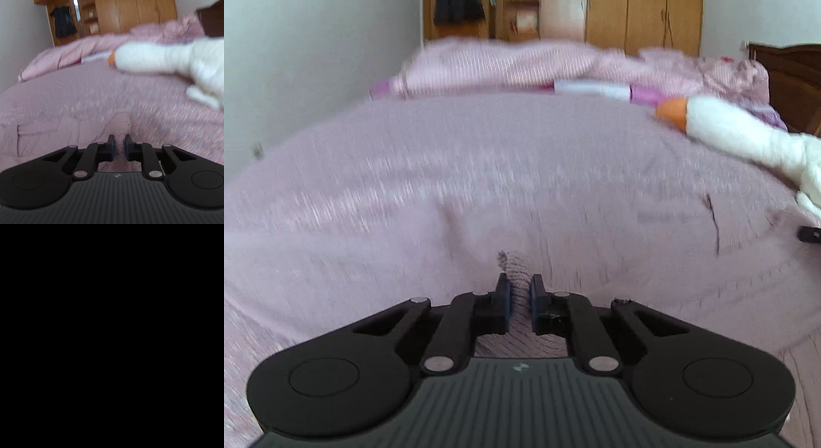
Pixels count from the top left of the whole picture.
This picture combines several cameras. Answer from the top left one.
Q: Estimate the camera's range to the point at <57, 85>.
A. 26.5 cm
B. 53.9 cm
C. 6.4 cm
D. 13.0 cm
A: B.
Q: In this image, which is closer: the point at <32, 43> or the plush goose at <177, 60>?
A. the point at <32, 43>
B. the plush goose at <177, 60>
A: B.
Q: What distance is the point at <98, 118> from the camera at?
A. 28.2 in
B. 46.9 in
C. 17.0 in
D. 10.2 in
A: D.
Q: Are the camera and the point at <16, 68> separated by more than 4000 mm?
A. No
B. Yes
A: A.
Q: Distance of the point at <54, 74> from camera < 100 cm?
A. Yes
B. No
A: A.
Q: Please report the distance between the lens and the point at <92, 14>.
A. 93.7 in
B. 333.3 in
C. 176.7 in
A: A.
